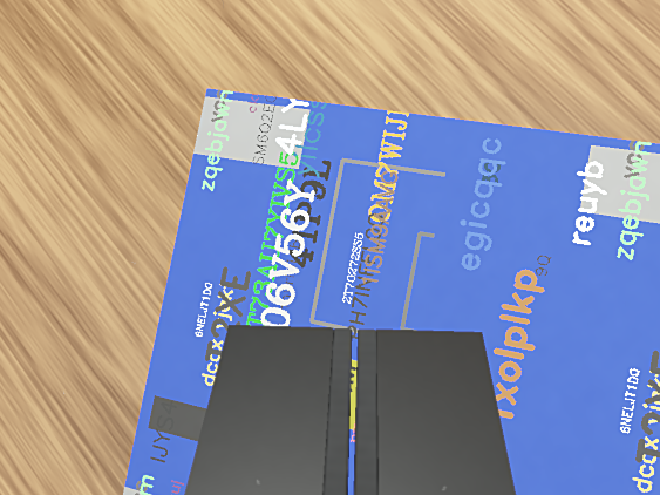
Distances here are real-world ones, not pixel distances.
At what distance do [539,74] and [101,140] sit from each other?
0.547ft

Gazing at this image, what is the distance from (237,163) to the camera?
0.752 ft

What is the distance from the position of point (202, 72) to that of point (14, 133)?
0.09m

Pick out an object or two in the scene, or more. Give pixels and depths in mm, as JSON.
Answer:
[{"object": "book", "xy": [511, 253], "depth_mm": 204}]

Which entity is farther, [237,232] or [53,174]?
[53,174]

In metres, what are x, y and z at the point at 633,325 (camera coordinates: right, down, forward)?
(0.084, 0.021, 0.193)

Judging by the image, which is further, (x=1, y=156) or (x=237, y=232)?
(x=1, y=156)

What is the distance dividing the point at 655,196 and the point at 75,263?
0.679 ft

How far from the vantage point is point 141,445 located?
22.9cm

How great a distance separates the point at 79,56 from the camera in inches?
11.19

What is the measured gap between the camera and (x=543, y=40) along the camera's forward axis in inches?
9.29

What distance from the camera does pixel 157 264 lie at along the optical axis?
266 mm

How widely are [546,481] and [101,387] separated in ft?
0.54

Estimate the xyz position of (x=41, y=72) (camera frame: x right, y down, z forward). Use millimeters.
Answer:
(-117, -71, 288)

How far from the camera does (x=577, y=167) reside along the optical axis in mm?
201

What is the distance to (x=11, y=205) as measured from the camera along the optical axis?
28.6 centimetres

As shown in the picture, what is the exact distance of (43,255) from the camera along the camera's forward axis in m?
0.28
